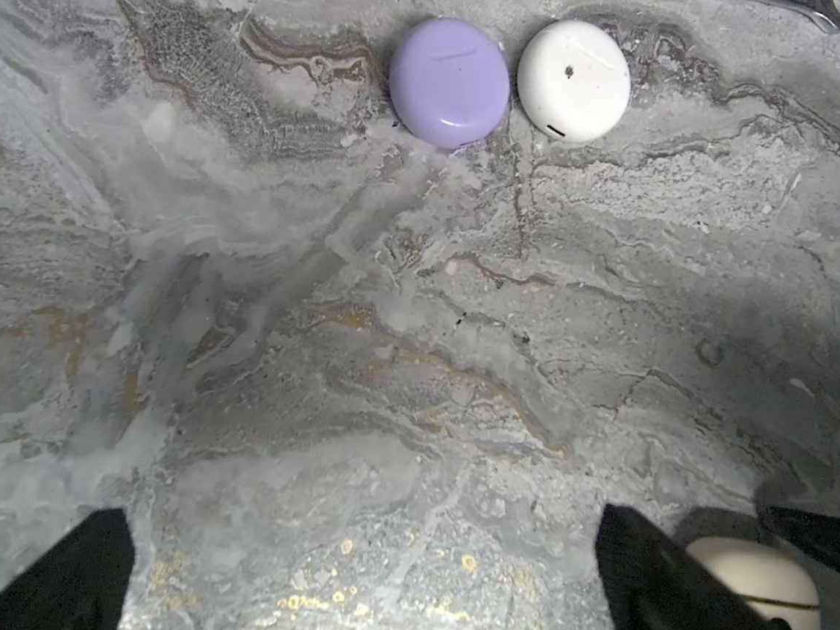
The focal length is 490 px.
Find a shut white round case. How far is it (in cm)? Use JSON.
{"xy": [573, 79], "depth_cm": 20.4}
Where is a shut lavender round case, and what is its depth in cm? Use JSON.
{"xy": [448, 79], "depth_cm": 19.2}
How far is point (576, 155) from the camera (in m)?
0.222
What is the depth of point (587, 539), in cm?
19.1
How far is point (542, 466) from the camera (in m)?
0.192
